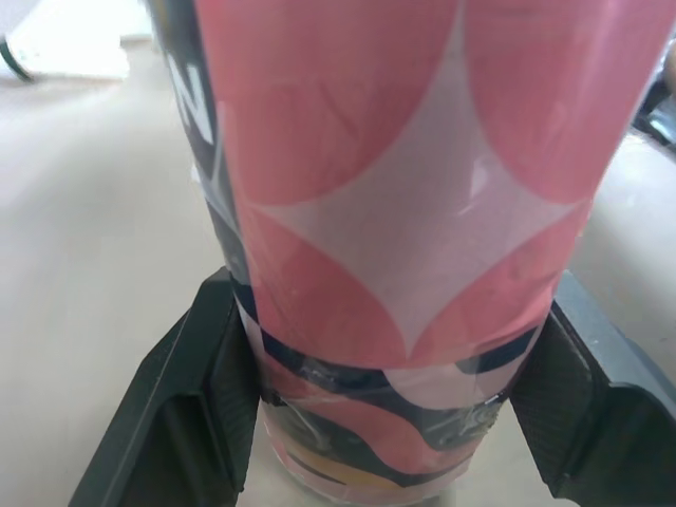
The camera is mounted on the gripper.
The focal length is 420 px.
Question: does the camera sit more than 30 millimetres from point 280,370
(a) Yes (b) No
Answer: a

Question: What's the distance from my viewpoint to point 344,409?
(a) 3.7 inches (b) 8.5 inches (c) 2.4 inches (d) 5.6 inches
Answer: c

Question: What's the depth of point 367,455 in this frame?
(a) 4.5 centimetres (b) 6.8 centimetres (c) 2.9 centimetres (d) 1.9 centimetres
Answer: b

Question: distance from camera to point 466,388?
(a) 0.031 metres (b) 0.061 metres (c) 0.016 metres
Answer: b

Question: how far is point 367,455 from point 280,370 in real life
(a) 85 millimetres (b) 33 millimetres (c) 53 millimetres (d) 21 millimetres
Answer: d

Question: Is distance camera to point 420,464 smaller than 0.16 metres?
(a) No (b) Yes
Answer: b

